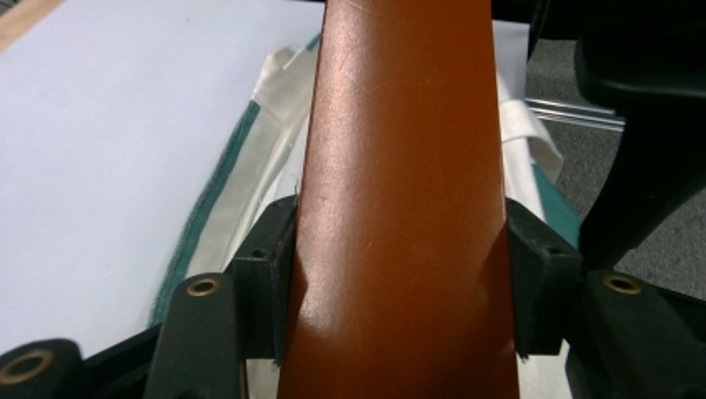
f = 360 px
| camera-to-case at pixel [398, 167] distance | 8.9 cm |
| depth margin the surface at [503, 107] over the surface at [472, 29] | 10.9 cm |
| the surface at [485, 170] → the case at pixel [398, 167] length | 2.1 cm |
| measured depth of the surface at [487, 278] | 8.0 cm |
